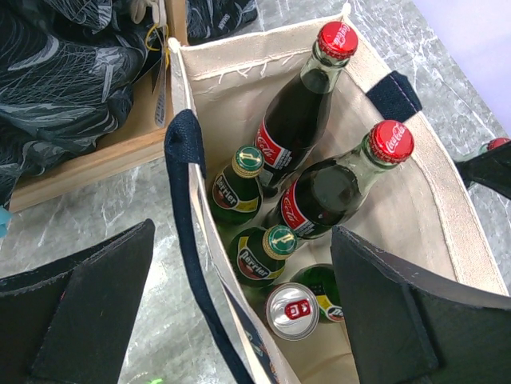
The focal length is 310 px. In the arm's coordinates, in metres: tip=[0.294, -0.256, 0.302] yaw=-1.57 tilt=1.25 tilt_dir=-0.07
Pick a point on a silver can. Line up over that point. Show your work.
Silver can: at (292, 310)
Spot straight below the gripper: (207, 283)
Error right in the picture ≈ 0.074 m
Error up in the picture ≈ -0.034 m
Picture right, in the arm's axes = (cos(yaw), sin(yaw)) = (cos(-1.57), sin(-1.57)) = (0.001, -1.000)
Picture up, in the arm's axes = (-sin(yaw), cos(yaw)) = (1.000, 0.001)
Move = error right · picture right + error up · picture up = 0.074 · (0.001, -1.000) + (-0.034) · (1.000, 0.001) = (-0.034, -0.074) m
New position = tip + move = (0.294, -0.256) + (-0.034, -0.074) = (0.260, -0.330) m
Distance to move = √((-0.034)² + (-0.074)²) = 0.081 m
Lined up already (within 0.02 m)? 0.081 ≥ 0.02, so no
